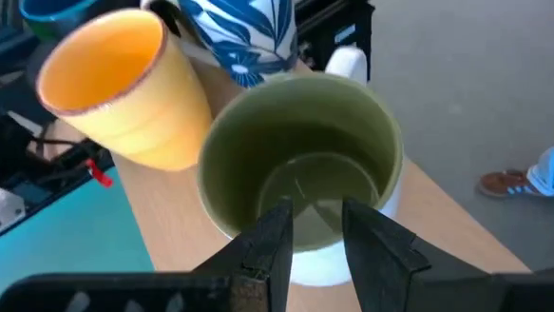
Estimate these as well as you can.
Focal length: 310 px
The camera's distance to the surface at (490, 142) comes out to 48.7 inches.
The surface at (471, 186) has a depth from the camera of 46.0 inches.
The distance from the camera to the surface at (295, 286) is 7.8 inches.
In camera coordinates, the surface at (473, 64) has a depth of 56.8 inches.
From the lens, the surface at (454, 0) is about 66.3 inches away.
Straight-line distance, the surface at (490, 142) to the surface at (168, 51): 56.0 inches.
